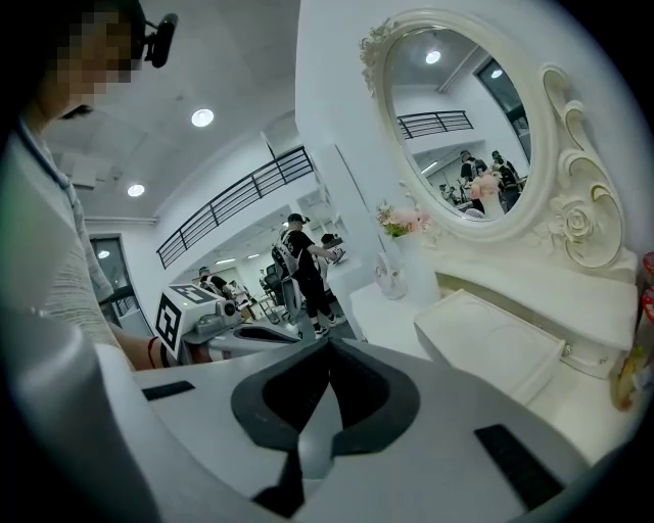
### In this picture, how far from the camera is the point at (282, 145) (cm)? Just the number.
348.4

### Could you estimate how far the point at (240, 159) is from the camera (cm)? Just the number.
336.1

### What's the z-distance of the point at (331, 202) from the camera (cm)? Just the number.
153.0

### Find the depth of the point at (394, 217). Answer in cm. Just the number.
36.1

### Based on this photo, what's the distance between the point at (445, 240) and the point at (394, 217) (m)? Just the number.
0.288

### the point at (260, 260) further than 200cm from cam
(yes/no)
Yes.

